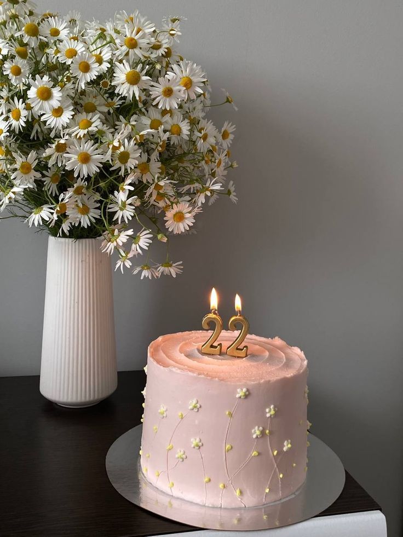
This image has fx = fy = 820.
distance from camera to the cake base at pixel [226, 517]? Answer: Roughly 78.4 cm.
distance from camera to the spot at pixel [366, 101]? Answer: Roughly 117.9 cm.
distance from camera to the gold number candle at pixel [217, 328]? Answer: Roughly 86.3 cm.
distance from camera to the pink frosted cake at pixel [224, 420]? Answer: Roughly 79.3 cm.
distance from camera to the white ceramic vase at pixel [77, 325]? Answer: Roughly 96.1 cm.
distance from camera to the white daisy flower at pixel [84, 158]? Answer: Roughly 84.5 cm.
